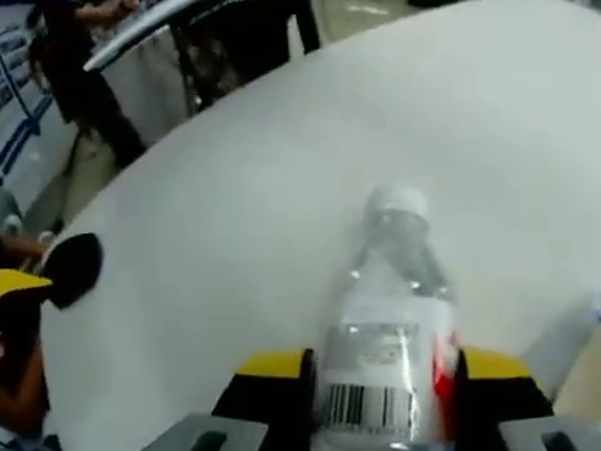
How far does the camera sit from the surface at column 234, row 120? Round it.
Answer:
Approximately 31 centimeters.
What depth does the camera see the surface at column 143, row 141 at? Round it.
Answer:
I'd say 151 centimeters.
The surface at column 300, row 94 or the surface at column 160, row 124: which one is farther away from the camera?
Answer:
The farther one is the surface at column 160, row 124.
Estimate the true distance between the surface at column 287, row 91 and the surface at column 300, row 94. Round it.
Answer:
About 2 centimeters, straight-line.
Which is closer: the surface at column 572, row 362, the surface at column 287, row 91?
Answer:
The surface at column 572, row 362, I think.
